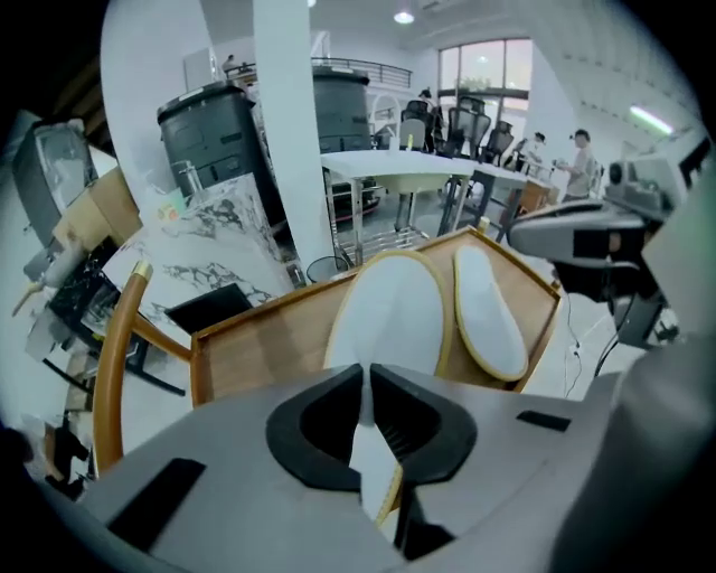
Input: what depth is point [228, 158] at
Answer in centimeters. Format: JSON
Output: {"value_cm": 64.1}
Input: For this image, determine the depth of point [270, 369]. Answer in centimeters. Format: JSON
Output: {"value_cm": 18.7}
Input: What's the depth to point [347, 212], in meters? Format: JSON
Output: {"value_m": 1.146}
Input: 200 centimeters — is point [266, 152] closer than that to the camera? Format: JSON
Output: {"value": true}
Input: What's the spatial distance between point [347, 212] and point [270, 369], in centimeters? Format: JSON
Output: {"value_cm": 114.1}
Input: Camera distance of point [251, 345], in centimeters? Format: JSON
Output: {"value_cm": 20.4}
